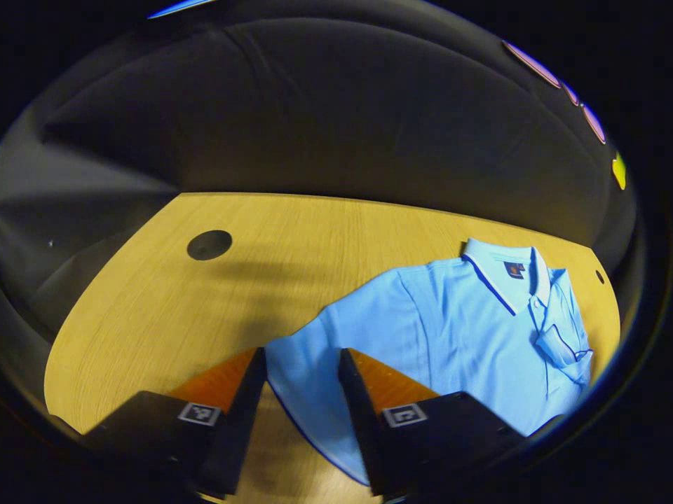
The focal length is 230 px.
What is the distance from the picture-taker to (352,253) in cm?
23.2

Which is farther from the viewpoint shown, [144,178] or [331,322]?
[144,178]

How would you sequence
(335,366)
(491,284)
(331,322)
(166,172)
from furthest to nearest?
(166,172), (491,284), (331,322), (335,366)

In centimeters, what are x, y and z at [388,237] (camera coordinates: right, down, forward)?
(5.9, -1.9, 25.5)

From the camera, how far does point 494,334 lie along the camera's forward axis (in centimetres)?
16.3

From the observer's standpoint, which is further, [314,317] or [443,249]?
[443,249]

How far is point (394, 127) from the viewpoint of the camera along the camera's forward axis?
191 mm

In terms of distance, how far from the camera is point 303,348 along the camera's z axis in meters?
0.150

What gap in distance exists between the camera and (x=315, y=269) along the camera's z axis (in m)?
0.211

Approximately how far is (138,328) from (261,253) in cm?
15.2

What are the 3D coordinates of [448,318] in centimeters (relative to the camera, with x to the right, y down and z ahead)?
(10.1, 6.6, 17.6)

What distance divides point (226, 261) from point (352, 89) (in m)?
0.224

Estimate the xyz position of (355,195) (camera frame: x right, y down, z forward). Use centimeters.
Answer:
(2.6, -8.4, 29.1)

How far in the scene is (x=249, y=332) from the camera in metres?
0.156

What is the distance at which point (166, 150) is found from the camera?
0.198 meters

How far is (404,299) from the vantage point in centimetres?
18.8

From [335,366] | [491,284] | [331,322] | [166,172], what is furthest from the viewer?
[166,172]

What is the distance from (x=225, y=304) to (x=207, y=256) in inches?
2.74

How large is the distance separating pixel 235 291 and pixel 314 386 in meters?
0.112

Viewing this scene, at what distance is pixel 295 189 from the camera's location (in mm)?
284

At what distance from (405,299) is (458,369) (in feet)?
0.285

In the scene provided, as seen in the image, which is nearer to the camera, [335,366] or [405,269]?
[335,366]

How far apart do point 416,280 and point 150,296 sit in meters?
0.258
